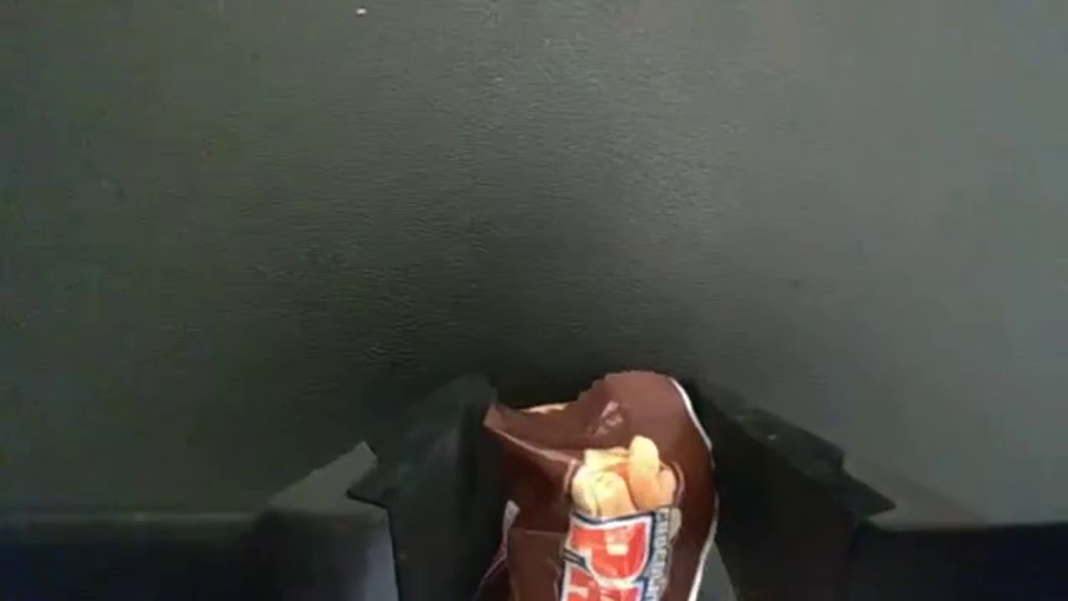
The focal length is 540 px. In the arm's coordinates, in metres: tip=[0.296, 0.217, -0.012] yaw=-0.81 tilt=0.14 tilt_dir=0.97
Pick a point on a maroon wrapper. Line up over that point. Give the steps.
Maroon wrapper: pixel (606, 483)
Where the gripper would land: (587, 394)
Gap right in the image ≈ 0.000 m
Gap up in the image ≈ 0.003 m
Image right, in the arm's axes = (cos(yaw), sin(yaw)) = (cos(-0.81), sin(-0.81)) = (0.689, -0.724)
Image up, in the arm's axes = (-sin(yaw), cos(yaw)) = (0.724, 0.689)
Move = gap right × image right + gap up × image up = 0.000 × (0.689, -0.724) + 0.003 × (0.724, 0.689) = (0.002, 0.002) m
Goal = tip + move = (0.296, 0.217) + (0.002, 0.002) = (0.298, 0.219) m
Length of the move = √(0.002² + 0.002²) = 0.003 m
Lined up before moving (within 0.02 m)? 0.003 < 0.02, so yes
